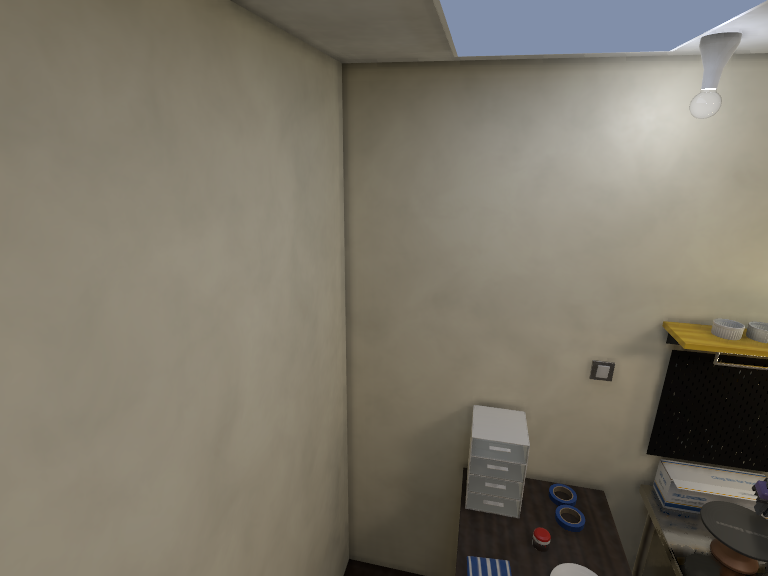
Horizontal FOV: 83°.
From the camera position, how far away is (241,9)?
0.971m

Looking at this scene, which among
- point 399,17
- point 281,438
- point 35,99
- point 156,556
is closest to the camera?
point 35,99

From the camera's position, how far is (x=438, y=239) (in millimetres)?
1764

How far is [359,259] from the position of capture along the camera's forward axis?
186.6 centimetres

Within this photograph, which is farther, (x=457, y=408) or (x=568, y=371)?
(x=457, y=408)

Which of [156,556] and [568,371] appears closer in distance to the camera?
[156,556]

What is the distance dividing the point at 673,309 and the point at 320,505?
162.0 cm

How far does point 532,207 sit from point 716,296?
2.448 feet

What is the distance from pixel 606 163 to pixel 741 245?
55.5 centimetres

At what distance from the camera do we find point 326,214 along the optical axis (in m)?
1.614

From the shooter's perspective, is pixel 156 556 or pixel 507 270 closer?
pixel 156 556

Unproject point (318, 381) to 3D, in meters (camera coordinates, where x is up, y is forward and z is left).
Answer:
(-0.363, 1.682, 0.255)

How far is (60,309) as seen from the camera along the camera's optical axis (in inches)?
23.83

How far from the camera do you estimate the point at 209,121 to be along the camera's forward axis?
893 mm

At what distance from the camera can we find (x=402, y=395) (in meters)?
2.027

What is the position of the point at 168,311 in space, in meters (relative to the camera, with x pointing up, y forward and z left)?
(-0.045, 0.820, 0.409)

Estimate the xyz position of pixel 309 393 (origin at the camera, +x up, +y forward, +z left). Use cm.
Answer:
(-38.9, 159.6, 27.5)

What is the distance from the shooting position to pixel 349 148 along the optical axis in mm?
1731

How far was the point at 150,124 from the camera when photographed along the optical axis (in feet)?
2.421

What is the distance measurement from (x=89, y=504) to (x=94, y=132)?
57.2 centimetres

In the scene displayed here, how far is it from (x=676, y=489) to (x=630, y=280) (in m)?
0.867

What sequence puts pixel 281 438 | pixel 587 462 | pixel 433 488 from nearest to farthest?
pixel 281 438 < pixel 587 462 < pixel 433 488

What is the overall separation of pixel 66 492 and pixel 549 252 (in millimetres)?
1588
